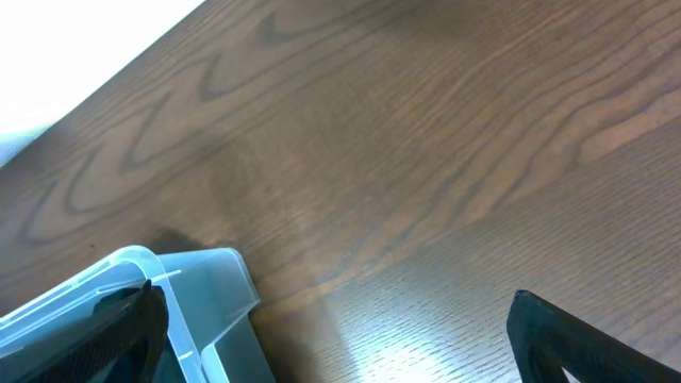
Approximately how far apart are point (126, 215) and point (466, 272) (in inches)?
15.30

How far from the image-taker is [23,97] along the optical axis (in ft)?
1.225

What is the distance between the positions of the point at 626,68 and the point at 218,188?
1.290 feet

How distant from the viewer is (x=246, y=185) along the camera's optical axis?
1.218 feet

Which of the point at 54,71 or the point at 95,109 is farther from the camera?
the point at 95,109

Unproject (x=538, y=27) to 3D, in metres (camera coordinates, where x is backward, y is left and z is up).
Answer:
(-0.297, -0.175, 0.141)

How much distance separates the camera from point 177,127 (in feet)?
1.295

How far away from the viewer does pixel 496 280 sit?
306mm

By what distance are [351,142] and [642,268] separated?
26.6 cm

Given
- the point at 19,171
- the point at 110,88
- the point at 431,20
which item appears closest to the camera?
the point at 431,20

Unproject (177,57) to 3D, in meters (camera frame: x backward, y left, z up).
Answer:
(-0.395, 0.184, 0.152)

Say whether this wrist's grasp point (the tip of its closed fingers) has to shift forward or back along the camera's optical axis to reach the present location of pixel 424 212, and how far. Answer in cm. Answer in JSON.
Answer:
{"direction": "forward", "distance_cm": 22.7}

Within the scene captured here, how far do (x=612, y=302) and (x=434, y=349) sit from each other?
0.152 metres

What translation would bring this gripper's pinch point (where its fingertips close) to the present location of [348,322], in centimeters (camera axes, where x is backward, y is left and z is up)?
(-24.7, -1.1, -9.7)

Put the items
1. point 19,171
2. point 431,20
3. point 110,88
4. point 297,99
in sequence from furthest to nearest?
1. point 19,171
2. point 110,88
3. point 297,99
4. point 431,20

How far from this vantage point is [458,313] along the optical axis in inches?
12.38

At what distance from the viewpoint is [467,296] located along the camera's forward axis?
312mm

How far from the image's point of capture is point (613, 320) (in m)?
0.282

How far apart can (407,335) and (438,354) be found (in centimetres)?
3.3

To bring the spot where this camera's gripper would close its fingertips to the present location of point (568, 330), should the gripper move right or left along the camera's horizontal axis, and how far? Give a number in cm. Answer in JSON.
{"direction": "right", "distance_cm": 4.8}

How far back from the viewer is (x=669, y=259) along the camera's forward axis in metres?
0.272

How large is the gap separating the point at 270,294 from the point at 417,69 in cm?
26.9

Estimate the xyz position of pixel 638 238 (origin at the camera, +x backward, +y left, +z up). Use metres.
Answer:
(-0.278, -0.245, -0.040)

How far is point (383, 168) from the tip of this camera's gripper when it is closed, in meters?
0.248

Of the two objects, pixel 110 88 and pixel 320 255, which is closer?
pixel 320 255

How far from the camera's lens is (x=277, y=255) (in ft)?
1.187

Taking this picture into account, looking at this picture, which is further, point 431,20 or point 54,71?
point 54,71
